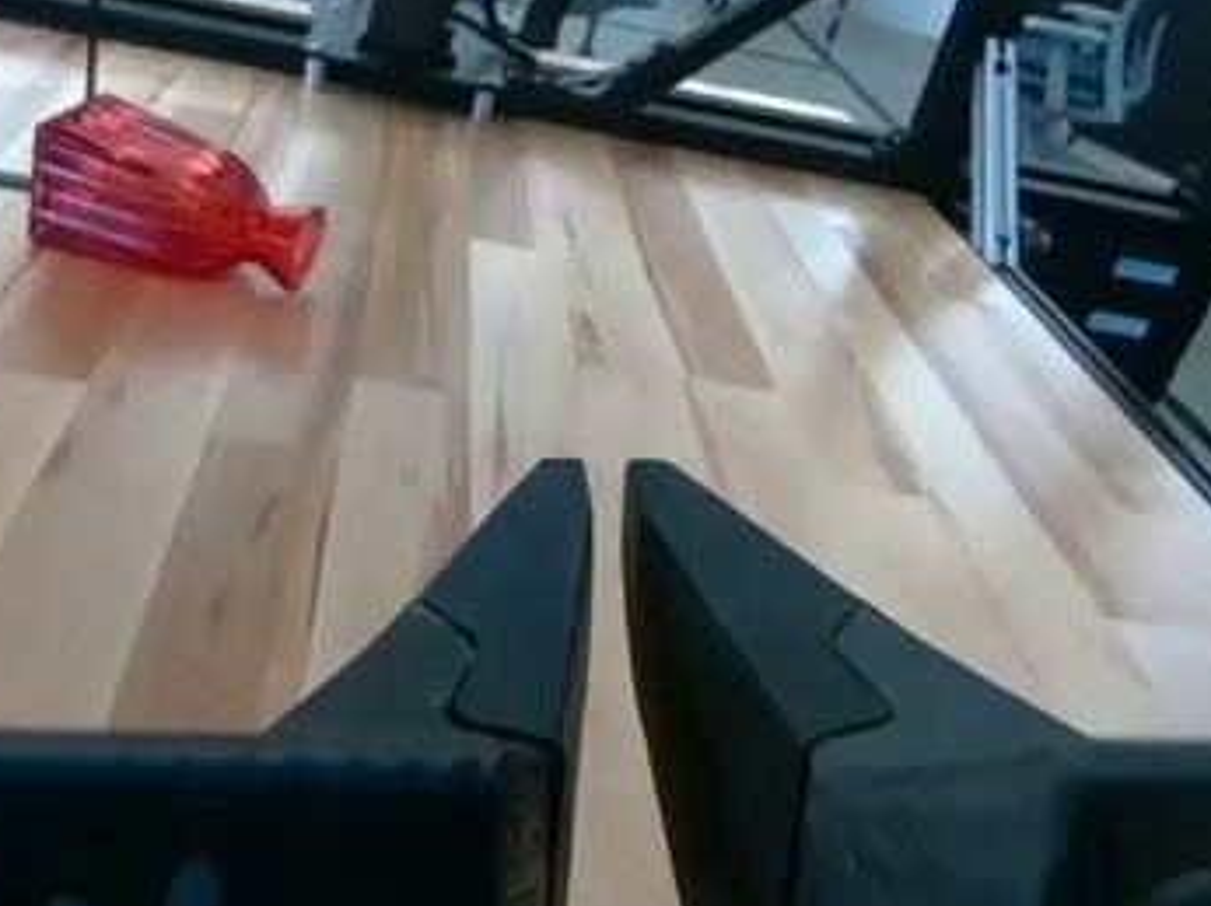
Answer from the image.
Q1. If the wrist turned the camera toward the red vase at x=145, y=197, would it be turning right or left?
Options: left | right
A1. left

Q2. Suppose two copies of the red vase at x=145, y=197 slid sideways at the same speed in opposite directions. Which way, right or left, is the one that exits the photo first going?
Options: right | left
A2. left

